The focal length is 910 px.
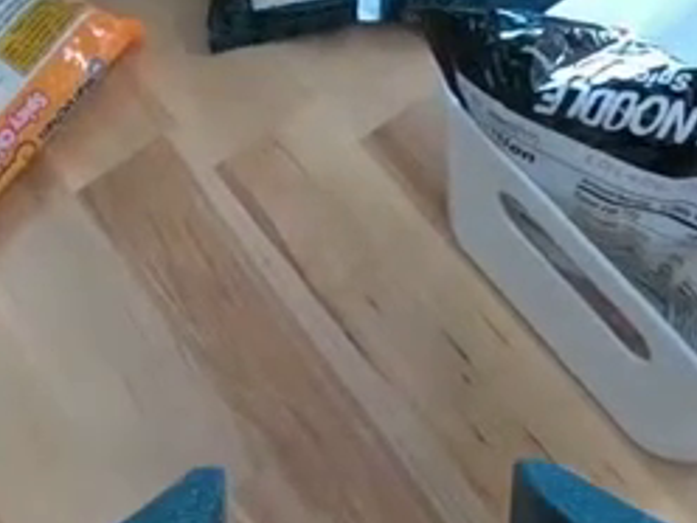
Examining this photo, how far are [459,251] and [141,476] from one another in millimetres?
127

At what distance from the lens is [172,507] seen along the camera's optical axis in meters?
0.088

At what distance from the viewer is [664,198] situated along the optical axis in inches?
8.56

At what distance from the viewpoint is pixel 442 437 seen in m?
0.282

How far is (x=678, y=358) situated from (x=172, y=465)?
0.496 feet

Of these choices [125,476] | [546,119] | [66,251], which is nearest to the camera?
[546,119]

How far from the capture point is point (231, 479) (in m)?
0.277

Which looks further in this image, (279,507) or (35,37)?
(35,37)

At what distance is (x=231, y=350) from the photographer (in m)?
0.294

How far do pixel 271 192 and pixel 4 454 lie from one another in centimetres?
12.4

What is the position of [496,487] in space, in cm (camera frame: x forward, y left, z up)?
(27.6, -4.5, -6.9)

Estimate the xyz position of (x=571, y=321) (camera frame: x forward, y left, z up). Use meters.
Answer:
(0.267, -0.064, -0.018)

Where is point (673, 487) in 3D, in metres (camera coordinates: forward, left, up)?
(0.276, -0.098, -0.069)

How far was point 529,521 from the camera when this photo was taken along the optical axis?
0.096m

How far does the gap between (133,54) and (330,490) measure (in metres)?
0.176

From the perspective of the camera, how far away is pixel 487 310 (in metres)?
0.300

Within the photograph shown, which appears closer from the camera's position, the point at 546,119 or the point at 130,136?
the point at 546,119

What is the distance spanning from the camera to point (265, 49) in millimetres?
342

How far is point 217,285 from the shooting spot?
0.303 metres

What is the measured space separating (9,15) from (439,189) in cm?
15.8

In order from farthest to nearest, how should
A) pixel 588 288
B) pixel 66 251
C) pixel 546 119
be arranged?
pixel 66 251 > pixel 588 288 > pixel 546 119

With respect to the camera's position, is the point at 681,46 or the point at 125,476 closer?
the point at 125,476

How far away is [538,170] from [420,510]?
110 millimetres
